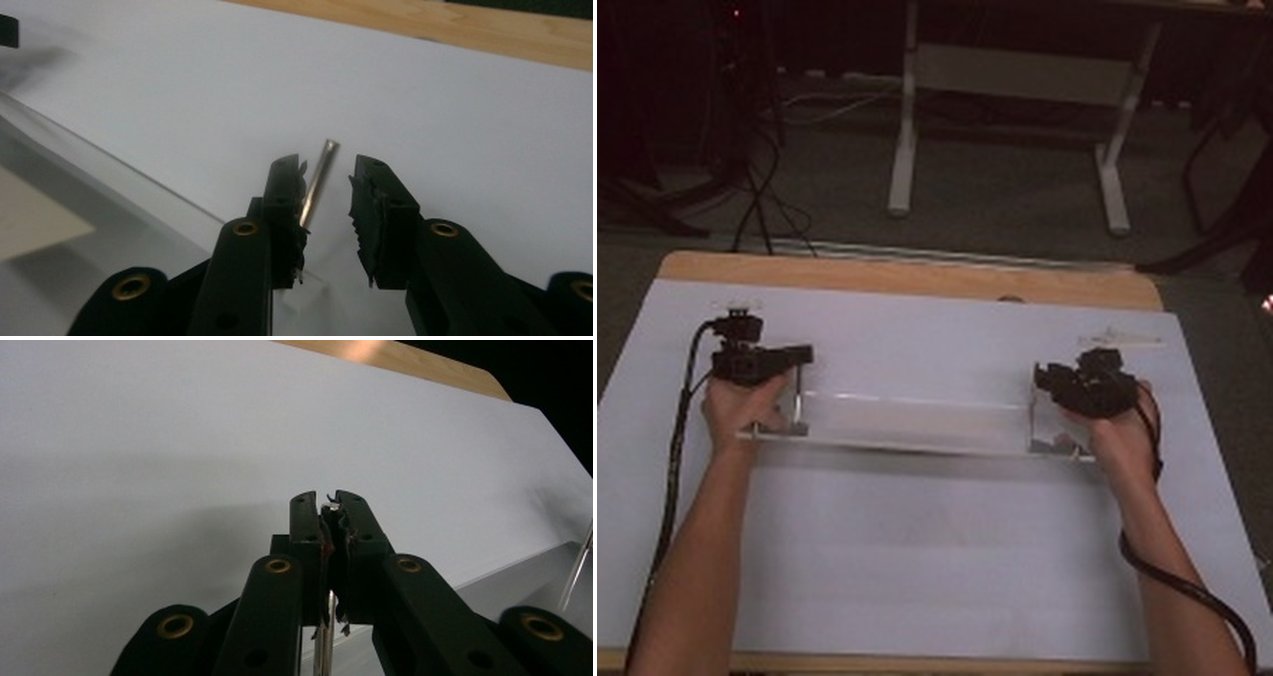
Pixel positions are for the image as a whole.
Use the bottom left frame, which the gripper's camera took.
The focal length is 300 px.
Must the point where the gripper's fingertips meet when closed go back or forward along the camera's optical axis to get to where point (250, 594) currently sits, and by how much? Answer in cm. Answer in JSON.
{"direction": "back", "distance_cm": 4.8}

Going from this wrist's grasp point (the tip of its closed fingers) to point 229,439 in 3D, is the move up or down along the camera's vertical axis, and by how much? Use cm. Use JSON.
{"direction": "up", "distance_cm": 3.6}

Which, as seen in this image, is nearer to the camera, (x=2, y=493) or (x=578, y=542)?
(x=2, y=493)

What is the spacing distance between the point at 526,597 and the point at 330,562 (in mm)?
203

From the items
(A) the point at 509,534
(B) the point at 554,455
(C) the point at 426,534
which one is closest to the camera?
(C) the point at 426,534

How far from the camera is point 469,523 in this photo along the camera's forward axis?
225 millimetres

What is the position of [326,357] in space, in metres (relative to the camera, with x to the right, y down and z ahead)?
(0.024, -0.119, 0.240)

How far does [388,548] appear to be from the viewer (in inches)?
3.11

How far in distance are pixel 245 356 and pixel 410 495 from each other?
141 millimetres

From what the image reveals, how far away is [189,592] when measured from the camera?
0.11m

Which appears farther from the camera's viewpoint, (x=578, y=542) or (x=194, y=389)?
(x=578, y=542)

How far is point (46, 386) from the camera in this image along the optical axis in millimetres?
122

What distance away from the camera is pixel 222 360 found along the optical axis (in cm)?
18.0

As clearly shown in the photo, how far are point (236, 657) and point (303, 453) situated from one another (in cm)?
13.8

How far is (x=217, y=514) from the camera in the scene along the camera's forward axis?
0.13 m

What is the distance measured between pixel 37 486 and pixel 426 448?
0.24 metres

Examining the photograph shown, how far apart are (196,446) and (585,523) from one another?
0.43 m

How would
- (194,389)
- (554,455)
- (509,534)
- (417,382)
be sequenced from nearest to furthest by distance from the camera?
(194,389) → (509,534) → (417,382) → (554,455)

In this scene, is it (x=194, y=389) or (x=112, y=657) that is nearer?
(x=112, y=657)

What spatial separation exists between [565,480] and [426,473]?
0.29 metres

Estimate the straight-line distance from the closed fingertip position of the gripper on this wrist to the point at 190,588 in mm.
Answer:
56

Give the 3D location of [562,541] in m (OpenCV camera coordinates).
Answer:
(0.258, 0.032, 0.292)

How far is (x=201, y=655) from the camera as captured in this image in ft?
0.17

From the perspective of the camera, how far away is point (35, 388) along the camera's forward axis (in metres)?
0.12

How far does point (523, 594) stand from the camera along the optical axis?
0.22m

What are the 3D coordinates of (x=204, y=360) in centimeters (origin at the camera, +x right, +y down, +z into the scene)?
(-5.2, -8.4, 17.2)

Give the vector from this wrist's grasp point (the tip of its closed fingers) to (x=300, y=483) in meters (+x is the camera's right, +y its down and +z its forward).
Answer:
(-0.008, -0.015, 0.051)
